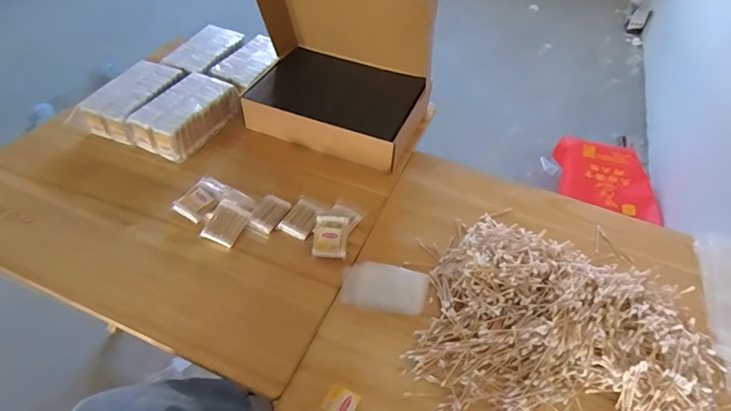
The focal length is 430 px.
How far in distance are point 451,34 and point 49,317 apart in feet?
7.046

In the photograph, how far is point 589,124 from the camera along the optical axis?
1.775 metres

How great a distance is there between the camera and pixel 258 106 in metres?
0.938

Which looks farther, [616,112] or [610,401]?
[616,112]

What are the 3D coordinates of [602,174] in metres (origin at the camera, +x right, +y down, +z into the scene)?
(0.812, -0.107, 1.477)

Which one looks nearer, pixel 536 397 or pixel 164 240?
pixel 536 397

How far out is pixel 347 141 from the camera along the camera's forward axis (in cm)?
84.3

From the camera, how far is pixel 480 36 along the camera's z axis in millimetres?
2377

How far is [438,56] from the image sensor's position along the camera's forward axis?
2.063 meters

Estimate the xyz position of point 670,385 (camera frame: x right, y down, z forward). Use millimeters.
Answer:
(403, 238, 568)

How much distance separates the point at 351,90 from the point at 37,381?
105.0 centimetres

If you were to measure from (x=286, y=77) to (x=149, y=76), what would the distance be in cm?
29.8

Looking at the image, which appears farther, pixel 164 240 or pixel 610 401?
pixel 164 240

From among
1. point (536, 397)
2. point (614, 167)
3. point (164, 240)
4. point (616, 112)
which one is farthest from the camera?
point (616, 112)

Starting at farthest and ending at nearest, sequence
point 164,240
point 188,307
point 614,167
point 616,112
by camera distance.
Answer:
point 616,112
point 614,167
point 164,240
point 188,307

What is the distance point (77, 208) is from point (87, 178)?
13.7 cm

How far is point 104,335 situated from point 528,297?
101.8cm

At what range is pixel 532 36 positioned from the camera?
7.872ft

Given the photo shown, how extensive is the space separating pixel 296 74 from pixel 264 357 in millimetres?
631

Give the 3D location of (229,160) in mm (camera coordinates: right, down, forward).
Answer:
(-295, -97, 937)

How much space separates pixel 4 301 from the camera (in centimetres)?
109.6

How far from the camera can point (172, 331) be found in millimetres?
658

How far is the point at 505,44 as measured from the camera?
232.9 centimetres
